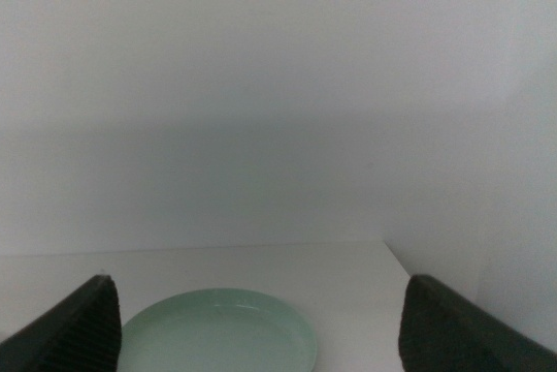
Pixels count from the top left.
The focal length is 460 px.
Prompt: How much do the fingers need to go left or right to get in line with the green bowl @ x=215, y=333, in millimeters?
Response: 27 mm left.

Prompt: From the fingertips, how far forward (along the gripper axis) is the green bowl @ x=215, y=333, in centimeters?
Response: About 29.3 cm.

